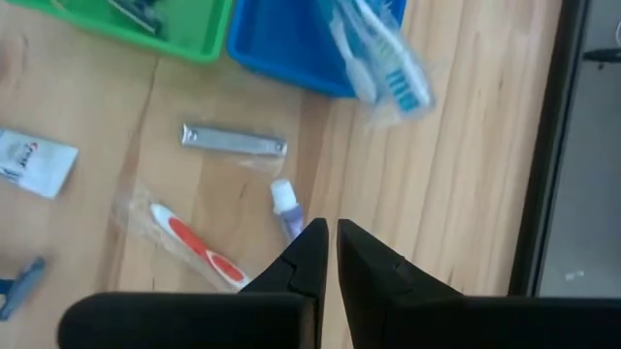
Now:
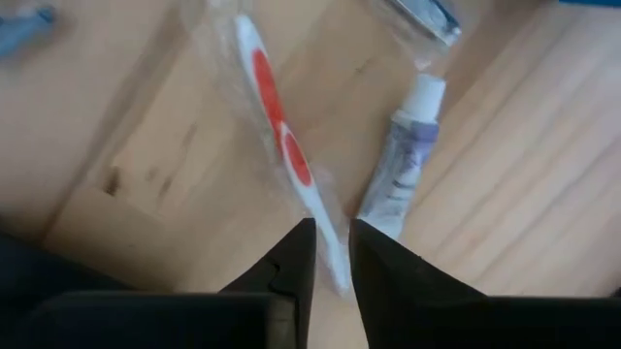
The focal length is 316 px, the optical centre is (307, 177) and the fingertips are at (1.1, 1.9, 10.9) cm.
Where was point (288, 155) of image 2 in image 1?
[220, 268]
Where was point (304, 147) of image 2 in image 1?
[229, 256]
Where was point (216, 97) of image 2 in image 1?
[158, 257]
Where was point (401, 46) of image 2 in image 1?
[257, 170]
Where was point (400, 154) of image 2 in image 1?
[289, 232]
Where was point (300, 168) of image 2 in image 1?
[230, 272]
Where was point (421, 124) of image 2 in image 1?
[287, 211]
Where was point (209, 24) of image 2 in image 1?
[134, 219]
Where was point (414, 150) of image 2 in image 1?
[293, 227]
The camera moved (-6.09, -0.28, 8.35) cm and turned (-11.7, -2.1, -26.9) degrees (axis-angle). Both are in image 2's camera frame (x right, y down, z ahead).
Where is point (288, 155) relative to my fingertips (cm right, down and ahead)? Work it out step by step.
Match in image 1: (220, 268)
Lens distortion: small
Corrected for the turn = (220, 268) rotated by (11.7, 2.1, 26.9) degrees = (218, 159)
Parallax in x = 218 - 288 = -70 px
Pixels from centre = 218 - 307 = -89 px
Depth = (focal length × move right - pixels from centre × move ahead) / parallax = (316 × (-6.09) - (-89) × 8.35) / (-70) = (-1924.44 - (-743.15)) / (-70) = -1181.29 / (-70) = 16.9 cm
Right of the camera = (x - centre x) × depth / focal length = (288 - 307) × 16.9 / 316 = -1.0 cm
Down from the camera = (y - centre y) × depth / focal length = (155 - 177) × 16.9 / 316 = -1.2 cm
From the fingertips = (right, down, depth) - fingertips = (-1.0, -1.2, 16.9) - (1.1, 1.9, 10.9) = (-2.1, -3.1, 6.0) cm
Between the fingers? no
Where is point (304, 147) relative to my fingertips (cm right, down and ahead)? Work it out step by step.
Match in image 1: (229, 256)
Lens distortion: small
Corrected for the turn = (229, 256) rotated by (11.7, 2.1, 26.9) degrees = (230, 152)
Parallax in x = 230 - 304 = -74 px
Pixels from centre = 230 - 307 = -77 px
Depth = (focal length × move right - pixels from centre × move ahead) / parallax = (316 × (-6.09) - (-77) × 8.35) / (-74) = (-1924.44 - (-642.95)) / (-74) = -1281.49 / (-74) = 17.3 cm
Right of the camera = (x - centre x) × depth / focal length = (304 - 307) × 17.3 / 316 = -0.2 cm
Down from the camera = (y - centre y) × depth / focal length = (147 - 177) × 17.3 / 316 = -1.6 cm
From the fingertips = (right, down, depth) - fingertips = (-0.2, -1.6, 17.3) - (1.1, 1.9, 10.9) = (-1.3, -3.5, 6.4) cm
Between the fingers? no
